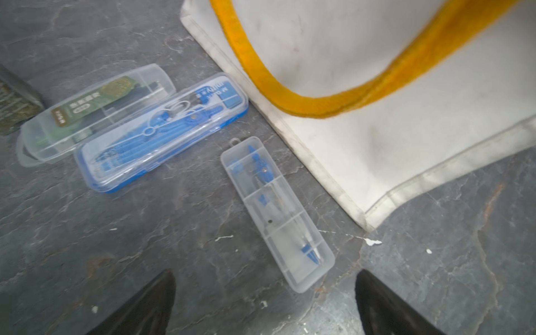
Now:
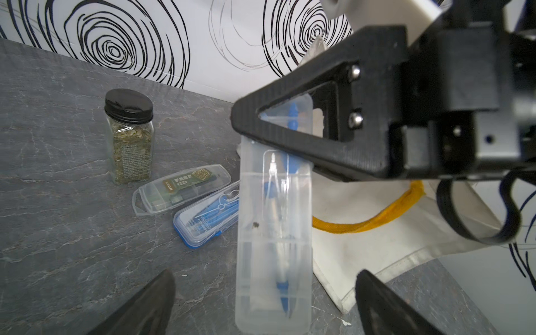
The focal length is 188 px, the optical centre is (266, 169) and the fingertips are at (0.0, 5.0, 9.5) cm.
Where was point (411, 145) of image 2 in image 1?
out of view
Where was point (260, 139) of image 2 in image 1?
out of view
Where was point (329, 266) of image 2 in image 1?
[345, 167]
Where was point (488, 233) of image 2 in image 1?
out of view
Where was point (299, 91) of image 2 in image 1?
out of view
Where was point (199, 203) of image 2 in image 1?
[109, 132]
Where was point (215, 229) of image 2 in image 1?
[140, 163]
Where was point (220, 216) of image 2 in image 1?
[146, 144]
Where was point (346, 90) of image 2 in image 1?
out of view
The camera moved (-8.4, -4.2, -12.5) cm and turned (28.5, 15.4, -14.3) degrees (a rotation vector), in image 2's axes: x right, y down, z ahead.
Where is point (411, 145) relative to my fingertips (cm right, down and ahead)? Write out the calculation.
Same point in image 1: out of view, so can't triangulate
Depth ≈ 7.6 cm
Right of the camera = (x − centre x) × depth ÷ focal length = (411 − 266) × 7.6 ÷ 188 = 5.9 cm
Down from the camera = (y − centre y) × depth ÷ focal length = (145 − 169) × 7.6 ÷ 188 = -1.0 cm
Offset = (right, down, depth) − fingertips = (5.9, -1.0, 7.6) − (0.0, 5.0, 9.5) = (5.9, -6.0, -1.9) cm
Between the fingers? no
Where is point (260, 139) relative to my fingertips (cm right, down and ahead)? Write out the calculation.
Same point in image 1: out of view, so can't triangulate
Depth ≈ 10.0 cm
Right of the camera = (x − centre x) × depth ÷ focal length = (260 − 266) × 10.0 ÷ 188 = -0.3 cm
Down from the camera = (y − centre y) × depth ÷ focal length = (139 − 169) × 10.0 ÷ 188 = -1.6 cm
Offset = (right, down, depth) − fingertips = (-0.3, -1.6, 10.0) − (0.0, 5.0, 9.5) = (-0.3, -6.6, 0.5) cm
Between the fingers? no
